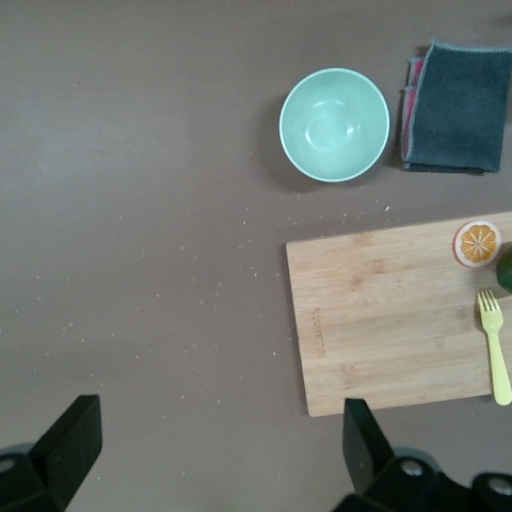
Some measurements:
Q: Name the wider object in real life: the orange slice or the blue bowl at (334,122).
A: the blue bowl
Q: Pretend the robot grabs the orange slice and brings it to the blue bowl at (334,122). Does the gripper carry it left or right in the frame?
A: left
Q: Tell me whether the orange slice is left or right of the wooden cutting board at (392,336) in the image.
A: right
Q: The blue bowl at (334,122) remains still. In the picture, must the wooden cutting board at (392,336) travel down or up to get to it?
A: up
